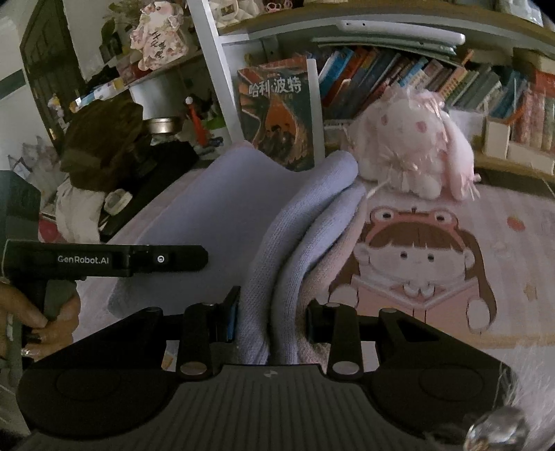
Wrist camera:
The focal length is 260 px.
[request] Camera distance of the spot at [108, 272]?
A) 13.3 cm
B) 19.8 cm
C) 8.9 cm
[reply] A) 13.3 cm
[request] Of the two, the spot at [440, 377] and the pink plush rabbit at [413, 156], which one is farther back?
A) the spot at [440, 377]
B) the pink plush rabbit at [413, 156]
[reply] B) the pink plush rabbit at [413, 156]
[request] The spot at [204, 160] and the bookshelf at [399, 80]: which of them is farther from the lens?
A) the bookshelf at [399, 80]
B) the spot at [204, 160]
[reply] B) the spot at [204, 160]
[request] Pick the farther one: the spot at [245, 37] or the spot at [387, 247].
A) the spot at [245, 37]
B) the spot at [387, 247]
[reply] A) the spot at [245, 37]
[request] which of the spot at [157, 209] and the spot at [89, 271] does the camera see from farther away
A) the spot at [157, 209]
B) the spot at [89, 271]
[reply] A) the spot at [157, 209]
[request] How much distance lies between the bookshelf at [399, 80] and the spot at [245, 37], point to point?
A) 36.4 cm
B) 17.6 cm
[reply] A) 36.4 cm
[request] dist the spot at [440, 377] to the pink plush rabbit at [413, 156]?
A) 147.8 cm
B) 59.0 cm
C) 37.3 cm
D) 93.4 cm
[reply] C) 37.3 cm
